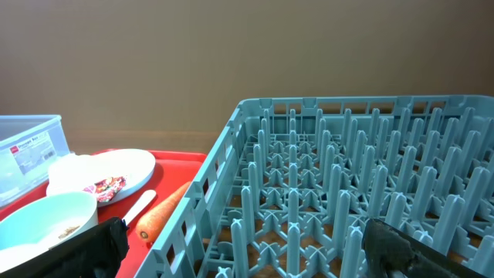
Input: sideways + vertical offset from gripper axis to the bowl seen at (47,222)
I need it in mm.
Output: left 280 millimeters, down 183 millimeters
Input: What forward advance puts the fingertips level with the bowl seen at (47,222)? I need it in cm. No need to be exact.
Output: 20 centimeters
